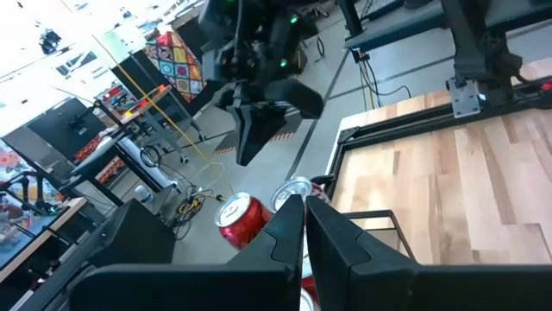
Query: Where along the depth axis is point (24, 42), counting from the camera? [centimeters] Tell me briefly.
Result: Depth: 424.6 cm.
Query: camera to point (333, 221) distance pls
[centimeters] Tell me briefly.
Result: It's roughly 8.0 cm from the lens.
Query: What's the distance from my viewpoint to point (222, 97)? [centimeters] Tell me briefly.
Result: Close to 40.1 cm.
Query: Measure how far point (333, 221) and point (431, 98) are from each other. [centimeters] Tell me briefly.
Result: Around 80.7 cm, point to point.
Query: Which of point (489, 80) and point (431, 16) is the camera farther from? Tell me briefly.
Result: Probably point (431, 16).
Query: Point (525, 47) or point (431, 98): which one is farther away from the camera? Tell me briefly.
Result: Point (525, 47) is deeper.
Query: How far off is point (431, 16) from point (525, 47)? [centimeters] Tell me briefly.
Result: Around 179.5 cm.
